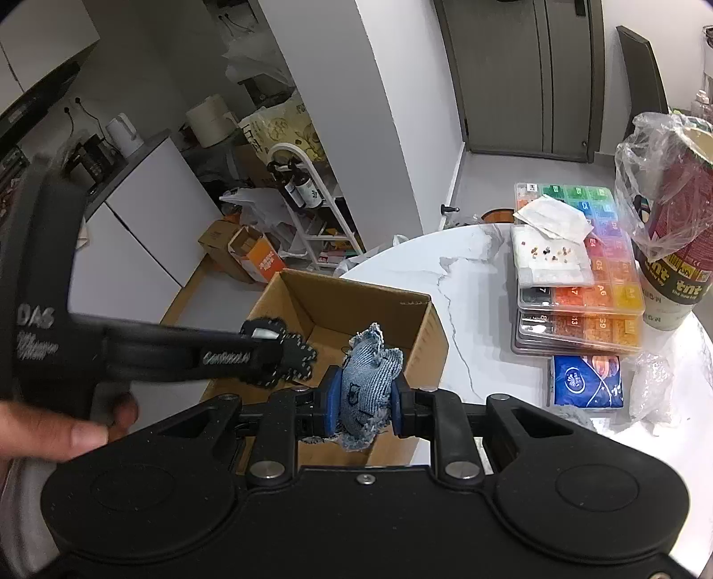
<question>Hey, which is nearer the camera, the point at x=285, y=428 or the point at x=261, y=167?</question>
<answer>the point at x=285, y=428</answer>
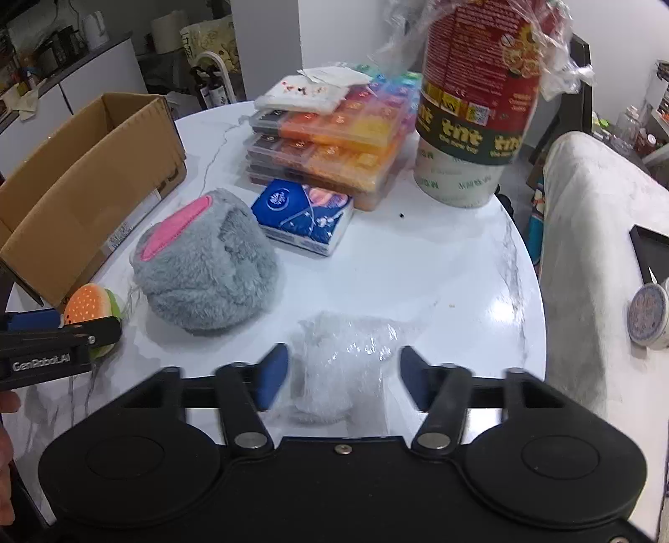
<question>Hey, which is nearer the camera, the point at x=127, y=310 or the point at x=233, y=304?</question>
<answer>the point at x=233, y=304</answer>
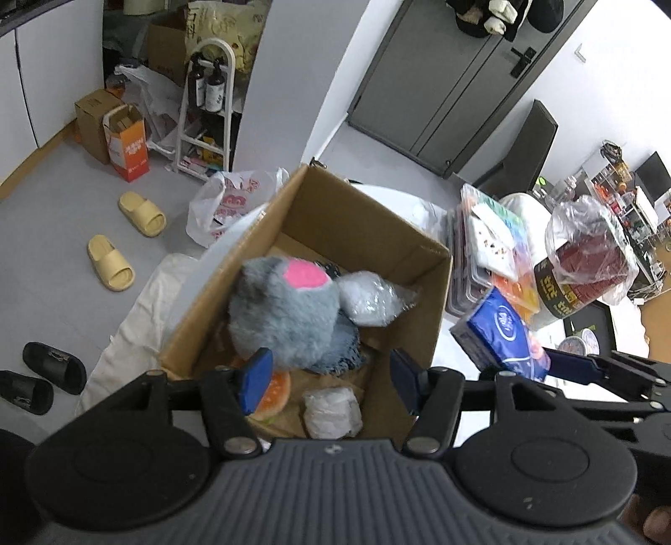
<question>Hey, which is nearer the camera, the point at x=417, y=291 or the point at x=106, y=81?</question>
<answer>the point at x=417, y=291</answer>
